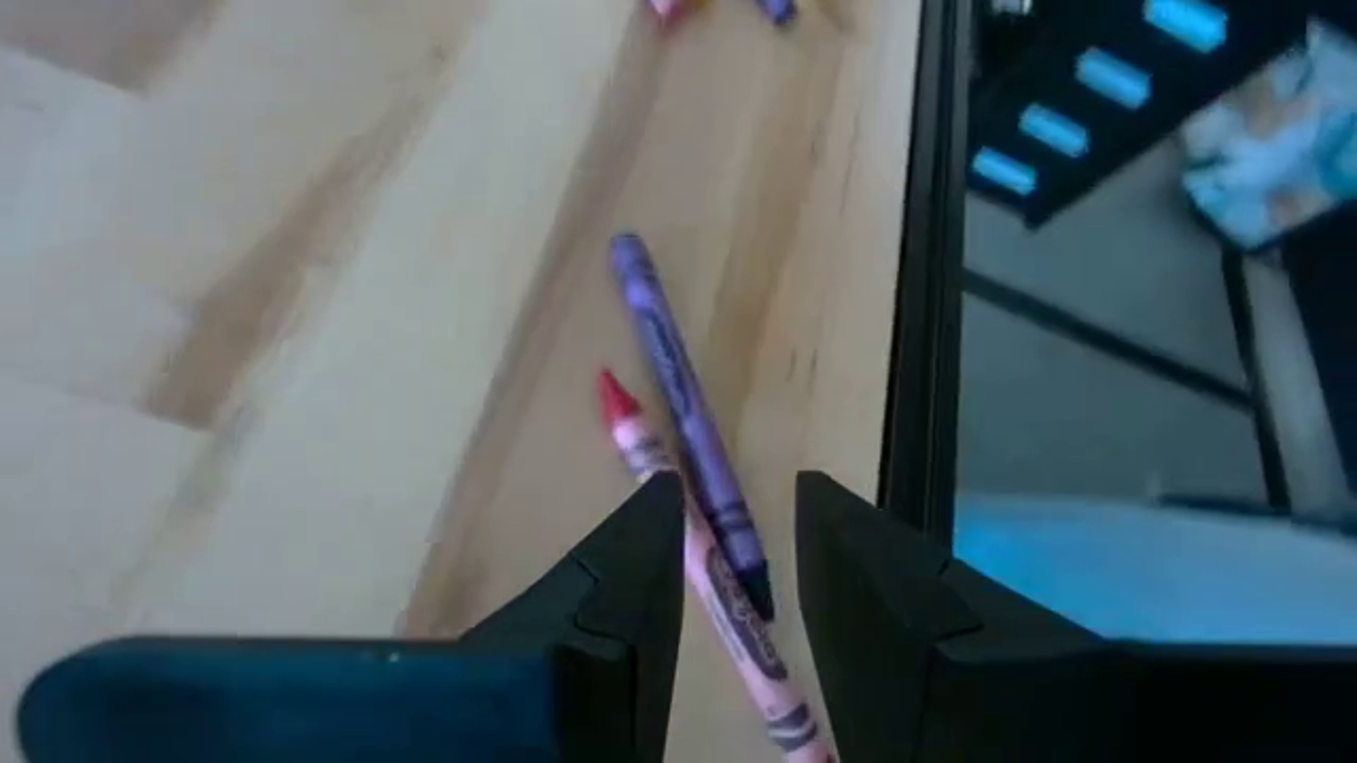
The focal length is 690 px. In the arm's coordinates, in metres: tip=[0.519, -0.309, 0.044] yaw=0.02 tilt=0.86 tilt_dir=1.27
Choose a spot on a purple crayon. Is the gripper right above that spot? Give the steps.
Purple crayon: pixel (688, 424)
Going straight down, the gripper lands at: (664, 558)
Error right in the image ≈ 0.004 m
Error up in the image ≈ 0.028 m
Image right, in the arm's axes = (cos(yaw), sin(yaw)) = (cos(0.02), sin(0.02)) = (1.000, 0.020)
Image up, in the arm's axes = (-sin(yaw), cos(yaw)) = (-0.020, 1.000)
Move = error right × image right + error up × image up = 0.004 × (1.000, 0.020) + 0.028 × (-0.020, 1.000) = (0.003, 0.028) m
New position = tip + move = (0.519, -0.309) + (0.003, 0.028) = (0.522, -0.281) m
Length of the move = √(0.003² + 0.028²) = 0.028 m
Lined up (within 0.02 m)? 0.028 ≥ 0.02, so no
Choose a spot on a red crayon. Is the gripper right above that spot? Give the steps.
Red crayon: pixel (702, 571)
Going straight down, the gripper lands at: (664, 558)
Error right in the image ≈ 0.008 m
Error up in the image ≈ -0.002 m
Image right, in the arm's axes = (cos(yaw), sin(yaw)) = (cos(0.02), sin(0.02)) = (1.000, 0.020)
Image up, in the arm's axes = (-sin(yaw), cos(yaw)) = (-0.020, 1.000)
Move = error right × image right + error up × image up = 0.008 × (1.000, 0.020) + (-0.002) × (-0.020, 1.000) = (0.008, -0.002) m
New position = tip + move = (0.519, -0.309) + (0.008, -0.002) = (0.527, -0.311) m
Length of the move = √(0.008² + (-0.002)²) = 0.008 m
Lined up (within 0.02 m)? 0.008 < 0.02, so yes
